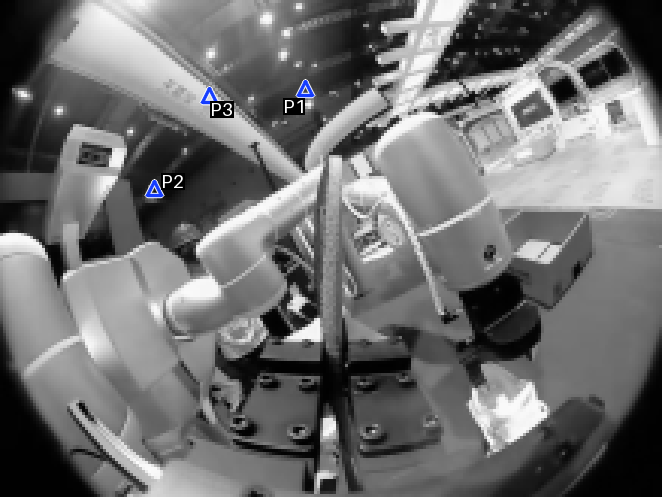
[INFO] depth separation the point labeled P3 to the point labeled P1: 145cm.
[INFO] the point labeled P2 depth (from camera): 567cm.
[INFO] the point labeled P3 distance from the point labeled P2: 404cm.
